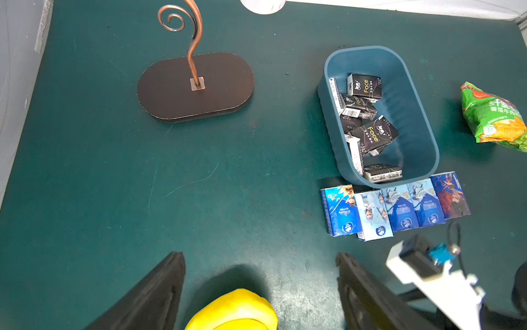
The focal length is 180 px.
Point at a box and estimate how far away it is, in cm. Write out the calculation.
Location: (445, 181)
Edge pixels: (438, 199), (462, 190)
Size in the image = sqrt((462 - 438)**2 + (199 - 190)**2) = 26 px
Real size ~ 4.7 cm
Distance = focal length * real size / size in the image = 180 * 4.7 / 26 = 32.5 cm
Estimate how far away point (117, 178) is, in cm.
31.4
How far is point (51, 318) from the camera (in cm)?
26.7
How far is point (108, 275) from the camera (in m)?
0.284
